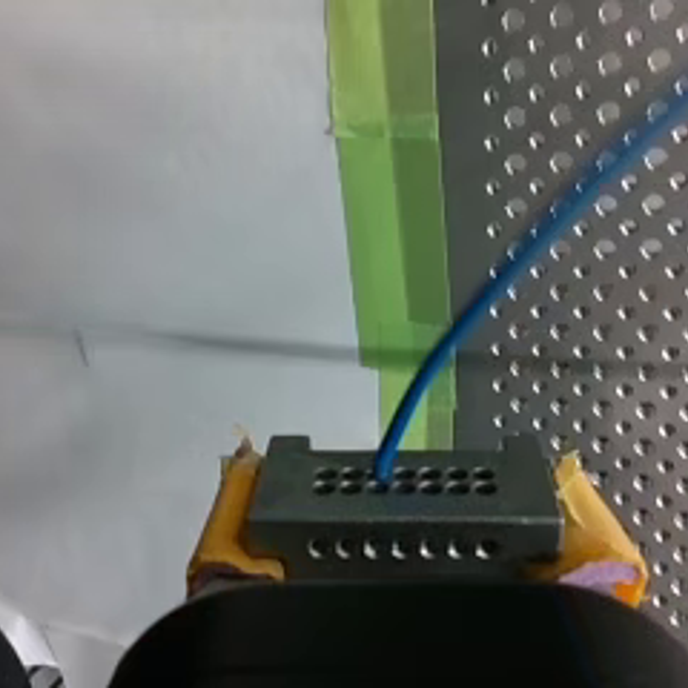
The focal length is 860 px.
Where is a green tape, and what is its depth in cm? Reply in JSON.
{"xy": [382, 210], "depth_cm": 41.7}
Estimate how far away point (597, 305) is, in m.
0.404
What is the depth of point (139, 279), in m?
0.476
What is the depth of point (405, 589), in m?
0.085
